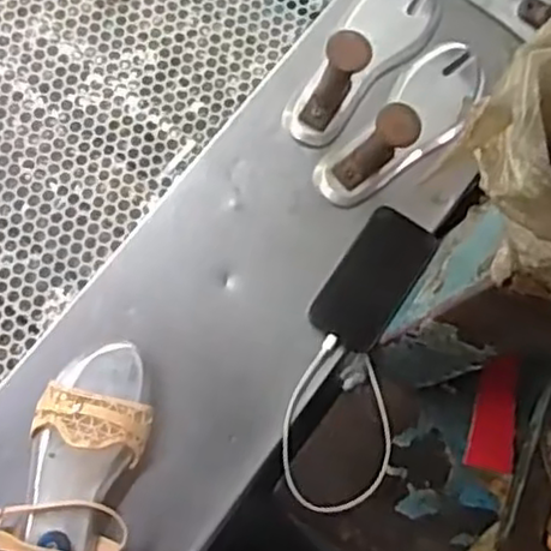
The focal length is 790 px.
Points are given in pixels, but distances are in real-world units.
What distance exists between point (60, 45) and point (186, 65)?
138mm

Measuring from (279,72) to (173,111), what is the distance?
0.119 m

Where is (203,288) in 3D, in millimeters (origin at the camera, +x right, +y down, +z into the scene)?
(-71, 13, 781)

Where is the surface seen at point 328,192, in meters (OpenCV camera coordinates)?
(0.053, -0.085, 0.844)

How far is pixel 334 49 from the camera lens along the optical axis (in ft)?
2.530

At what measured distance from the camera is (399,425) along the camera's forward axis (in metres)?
0.802

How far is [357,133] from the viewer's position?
861 mm

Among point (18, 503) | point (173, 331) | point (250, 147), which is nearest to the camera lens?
point (18, 503)

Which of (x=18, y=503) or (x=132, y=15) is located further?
(x=132, y=15)

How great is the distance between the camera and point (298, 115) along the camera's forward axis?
2.814 feet

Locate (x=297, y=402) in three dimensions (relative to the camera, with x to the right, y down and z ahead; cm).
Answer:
(2.0, 12.4, 77.3)

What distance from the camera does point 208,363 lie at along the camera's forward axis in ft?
2.513

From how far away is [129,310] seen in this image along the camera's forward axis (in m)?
0.755

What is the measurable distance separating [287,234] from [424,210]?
0.507 feet

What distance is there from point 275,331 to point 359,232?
0.465 feet

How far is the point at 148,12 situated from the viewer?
884 millimetres

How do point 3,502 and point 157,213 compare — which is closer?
point 3,502

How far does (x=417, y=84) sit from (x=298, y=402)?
0.363 metres

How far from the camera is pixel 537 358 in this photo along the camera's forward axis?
82.9 cm

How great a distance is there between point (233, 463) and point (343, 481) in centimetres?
11.8

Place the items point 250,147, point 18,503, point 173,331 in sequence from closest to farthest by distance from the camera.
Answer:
point 18,503 < point 173,331 < point 250,147

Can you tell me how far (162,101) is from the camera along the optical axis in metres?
0.856
